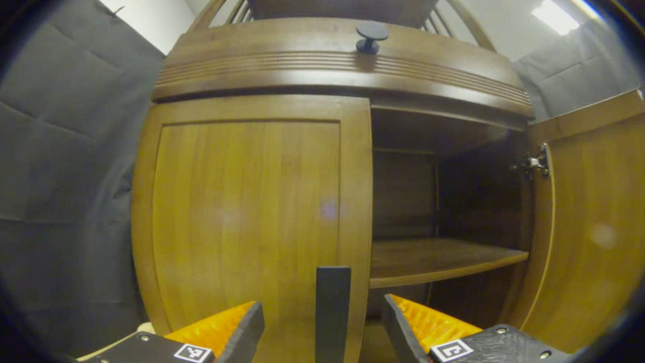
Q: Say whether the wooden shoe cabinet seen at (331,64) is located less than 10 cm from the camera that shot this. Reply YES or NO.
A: NO
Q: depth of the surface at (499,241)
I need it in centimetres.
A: 35.2 cm
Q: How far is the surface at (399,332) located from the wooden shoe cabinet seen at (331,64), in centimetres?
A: 31.8 cm
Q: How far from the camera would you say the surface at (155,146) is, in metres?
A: 0.236 m
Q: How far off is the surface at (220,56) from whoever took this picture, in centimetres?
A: 26.4 cm
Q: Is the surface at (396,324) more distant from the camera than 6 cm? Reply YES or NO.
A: YES
